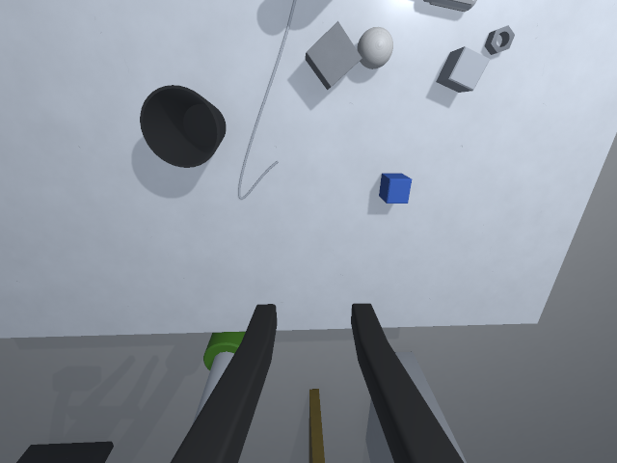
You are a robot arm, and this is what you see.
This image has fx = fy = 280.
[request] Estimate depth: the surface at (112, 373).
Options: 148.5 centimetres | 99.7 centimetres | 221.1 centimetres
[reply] 148.5 centimetres
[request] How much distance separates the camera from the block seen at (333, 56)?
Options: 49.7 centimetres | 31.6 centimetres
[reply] 31.6 centimetres
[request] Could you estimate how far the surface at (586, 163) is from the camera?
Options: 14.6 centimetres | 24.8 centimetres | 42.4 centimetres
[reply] 42.4 centimetres
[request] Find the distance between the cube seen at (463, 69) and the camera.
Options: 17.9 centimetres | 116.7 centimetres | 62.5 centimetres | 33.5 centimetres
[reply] 33.5 centimetres
